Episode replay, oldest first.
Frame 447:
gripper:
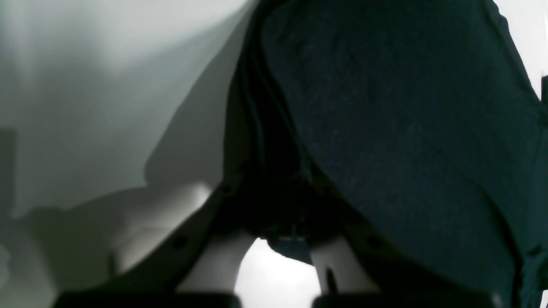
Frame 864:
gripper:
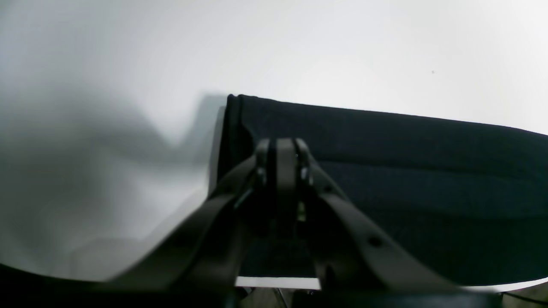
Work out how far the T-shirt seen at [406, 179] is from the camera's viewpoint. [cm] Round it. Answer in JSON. {"answer_cm": 22}
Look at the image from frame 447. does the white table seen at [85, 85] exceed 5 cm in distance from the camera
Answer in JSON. {"answer": true}
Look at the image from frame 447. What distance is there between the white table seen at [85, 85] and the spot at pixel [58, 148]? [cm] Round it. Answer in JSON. {"answer_cm": 3}
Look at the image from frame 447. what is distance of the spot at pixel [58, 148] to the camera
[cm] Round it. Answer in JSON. {"answer_cm": 10}
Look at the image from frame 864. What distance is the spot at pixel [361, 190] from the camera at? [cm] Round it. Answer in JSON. {"answer_cm": 22}
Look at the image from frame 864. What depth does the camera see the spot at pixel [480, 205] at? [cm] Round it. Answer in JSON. {"answer_cm": 23}
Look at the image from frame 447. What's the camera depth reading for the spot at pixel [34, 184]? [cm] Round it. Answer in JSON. {"answer_cm": 9}
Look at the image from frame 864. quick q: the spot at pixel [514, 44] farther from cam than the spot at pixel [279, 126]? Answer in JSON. {"answer": true}
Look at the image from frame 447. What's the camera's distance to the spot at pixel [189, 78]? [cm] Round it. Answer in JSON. {"answer_cm": 11}
